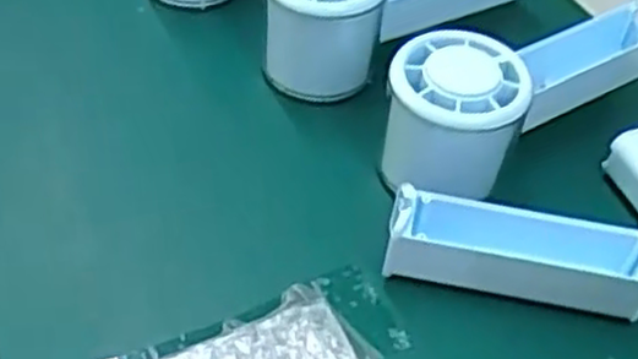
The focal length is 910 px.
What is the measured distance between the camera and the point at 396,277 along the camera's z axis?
37.6 centimetres

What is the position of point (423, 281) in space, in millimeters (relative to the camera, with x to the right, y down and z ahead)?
(42, 42, 373)

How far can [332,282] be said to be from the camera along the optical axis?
1.224ft

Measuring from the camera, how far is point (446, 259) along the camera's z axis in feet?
1.189

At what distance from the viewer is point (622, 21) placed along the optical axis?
17.63 inches

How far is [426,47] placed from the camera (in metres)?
0.389

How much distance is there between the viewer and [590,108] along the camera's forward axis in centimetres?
44.4

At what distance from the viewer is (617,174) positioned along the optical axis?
0.419 metres

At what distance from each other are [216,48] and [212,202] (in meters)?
0.180

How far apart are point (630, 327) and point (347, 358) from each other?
0.379ft

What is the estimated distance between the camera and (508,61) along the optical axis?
38.8 centimetres

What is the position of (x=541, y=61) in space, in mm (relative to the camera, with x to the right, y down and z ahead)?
(102, -54, 430)

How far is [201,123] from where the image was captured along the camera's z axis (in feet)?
2.039

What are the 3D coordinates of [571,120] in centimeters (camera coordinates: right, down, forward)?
(11.7, -2.7, 43.4)
